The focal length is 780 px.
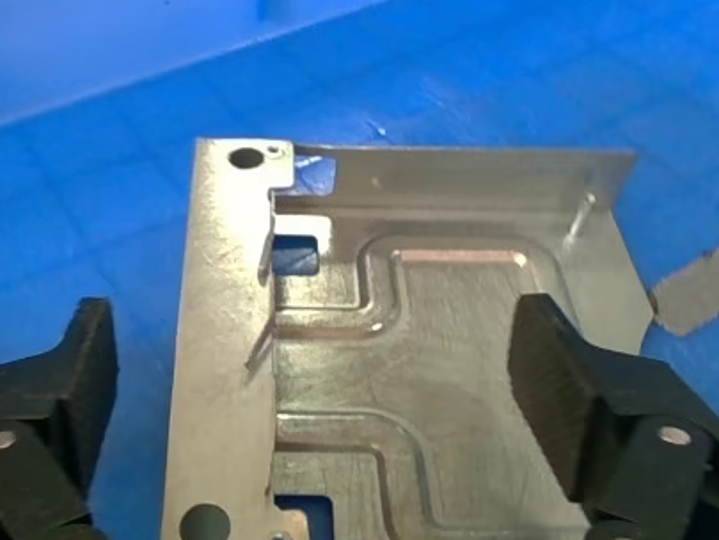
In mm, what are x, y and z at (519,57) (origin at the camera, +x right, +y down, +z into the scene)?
(93, -127, 480)

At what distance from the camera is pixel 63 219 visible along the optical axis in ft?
1.147

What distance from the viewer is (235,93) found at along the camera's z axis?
43.2 cm

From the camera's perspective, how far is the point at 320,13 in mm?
487

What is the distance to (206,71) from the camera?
44.5 centimetres

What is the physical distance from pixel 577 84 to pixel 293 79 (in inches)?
6.41

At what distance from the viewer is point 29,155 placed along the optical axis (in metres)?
0.381

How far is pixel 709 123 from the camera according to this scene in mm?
444

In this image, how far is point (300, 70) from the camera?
454 mm

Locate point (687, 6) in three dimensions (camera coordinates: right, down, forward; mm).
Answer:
(213, -173, 542)

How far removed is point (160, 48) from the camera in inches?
16.93

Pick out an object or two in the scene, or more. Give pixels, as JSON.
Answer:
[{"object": "plate", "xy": [393, 363]}]

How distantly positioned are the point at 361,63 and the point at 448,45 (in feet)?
0.193

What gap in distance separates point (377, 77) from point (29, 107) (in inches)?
7.72
